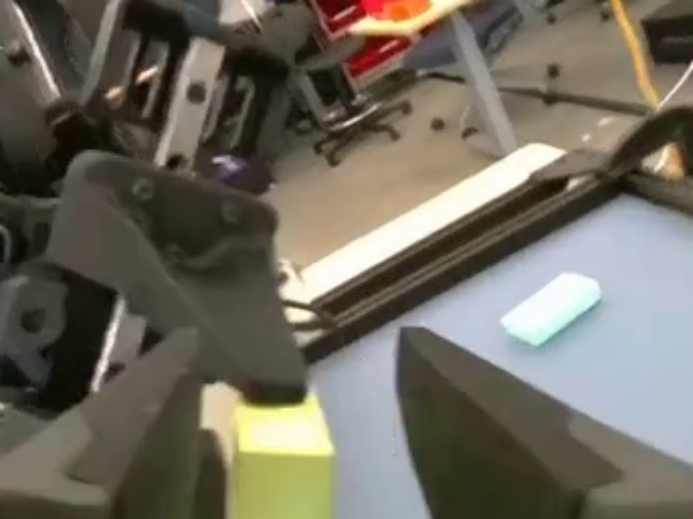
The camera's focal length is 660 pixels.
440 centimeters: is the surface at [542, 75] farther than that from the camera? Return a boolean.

false

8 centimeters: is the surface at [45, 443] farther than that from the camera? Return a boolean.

false

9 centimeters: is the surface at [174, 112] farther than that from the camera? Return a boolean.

true

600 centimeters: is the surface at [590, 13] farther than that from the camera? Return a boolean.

false

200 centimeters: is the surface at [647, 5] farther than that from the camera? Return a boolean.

true

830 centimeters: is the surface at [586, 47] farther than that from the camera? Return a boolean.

false

